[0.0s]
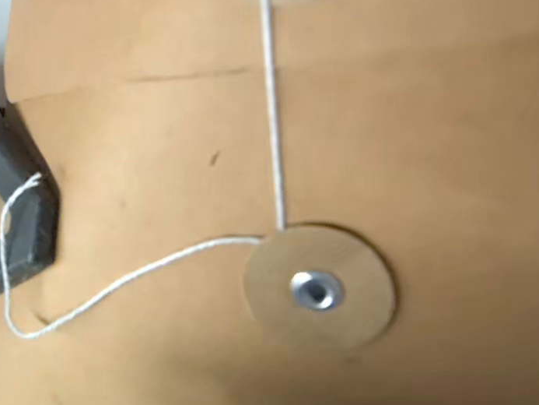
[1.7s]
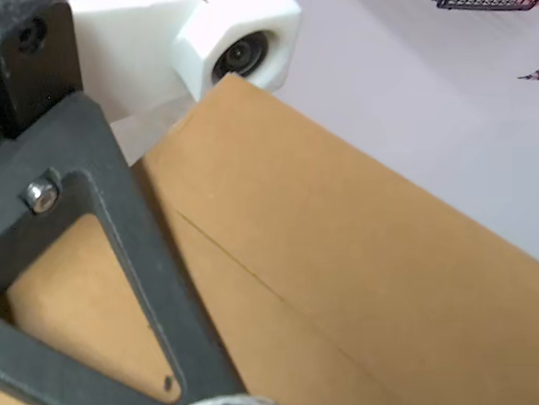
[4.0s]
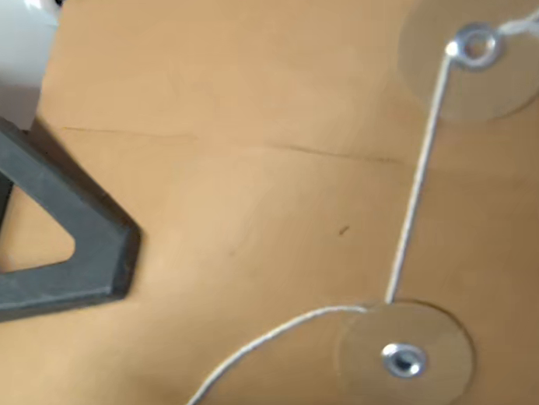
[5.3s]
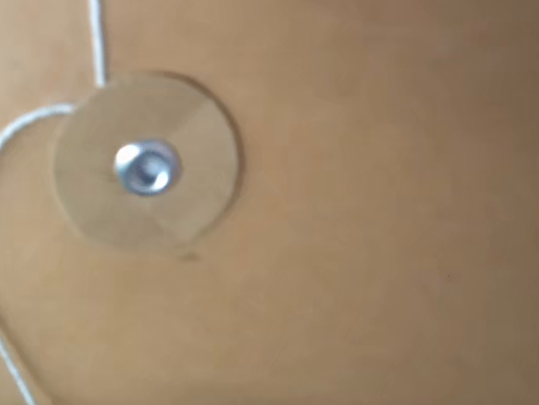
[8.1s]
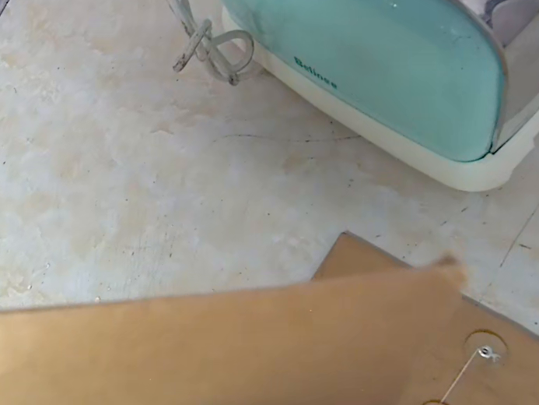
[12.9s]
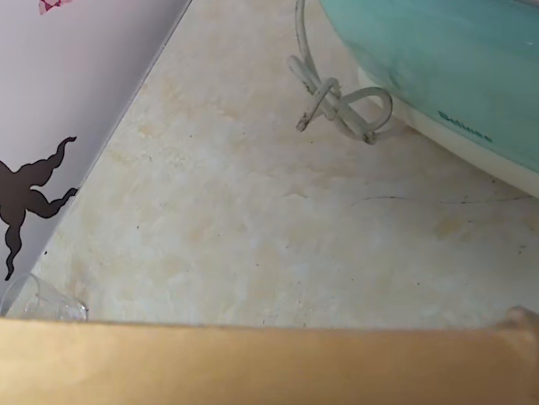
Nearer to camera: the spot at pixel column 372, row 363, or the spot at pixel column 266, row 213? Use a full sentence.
In the comparison between the spot at pixel column 372, row 363 and the spot at pixel column 266, row 213, the closer to the camera is the spot at pixel column 372, row 363.
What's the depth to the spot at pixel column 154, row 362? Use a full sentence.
From where the picture was taken, the spot at pixel column 154, row 362 is about 84 millimeters away.
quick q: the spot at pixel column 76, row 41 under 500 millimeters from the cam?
no
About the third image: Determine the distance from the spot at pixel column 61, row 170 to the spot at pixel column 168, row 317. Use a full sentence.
In the real scene, the spot at pixel column 61, row 170 and the spot at pixel column 168, row 317 are separated by 47 millimeters, point to point.
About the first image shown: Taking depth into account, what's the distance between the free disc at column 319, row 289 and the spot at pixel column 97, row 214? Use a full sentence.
Measured in 3D, the distance from the free disc at column 319, row 289 to the spot at pixel column 97, row 214 is 49 millimeters.
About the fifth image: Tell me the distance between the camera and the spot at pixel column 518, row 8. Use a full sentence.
The image puts the spot at pixel column 518, row 8 at a depth of 323 millimeters.
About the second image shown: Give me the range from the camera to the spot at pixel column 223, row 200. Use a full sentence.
Along the camera's viewing axis, the spot at pixel column 223, row 200 is 129 millimeters out.
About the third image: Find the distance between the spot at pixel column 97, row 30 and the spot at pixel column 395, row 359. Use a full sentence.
The actual distance between the spot at pixel column 97, row 30 and the spot at pixel column 395, row 359 is close to 109 millimeters.
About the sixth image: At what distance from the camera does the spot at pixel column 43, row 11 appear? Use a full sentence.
The spot at pixel column 43, row 11 lies at roughly 698 millimeters from the camera.
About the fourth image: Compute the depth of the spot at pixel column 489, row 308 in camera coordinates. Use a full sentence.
The spot at pixel column 489, row 308 appears at a camera distance of 84 millimeters.
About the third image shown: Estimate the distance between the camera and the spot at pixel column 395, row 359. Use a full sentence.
The spot at pixel column 395, row 359 is at a depth of 103 millimeters.
